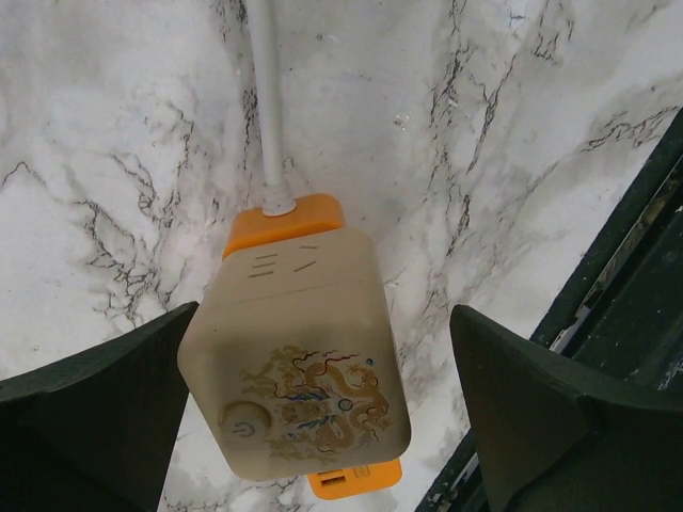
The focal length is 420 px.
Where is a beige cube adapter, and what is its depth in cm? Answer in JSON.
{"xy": [288, 365], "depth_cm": 10.3}
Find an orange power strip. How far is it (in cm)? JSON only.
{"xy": [318, 212], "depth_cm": 16.0}
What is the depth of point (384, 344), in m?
0.103
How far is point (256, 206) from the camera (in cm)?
18.1
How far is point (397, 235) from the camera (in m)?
0.193
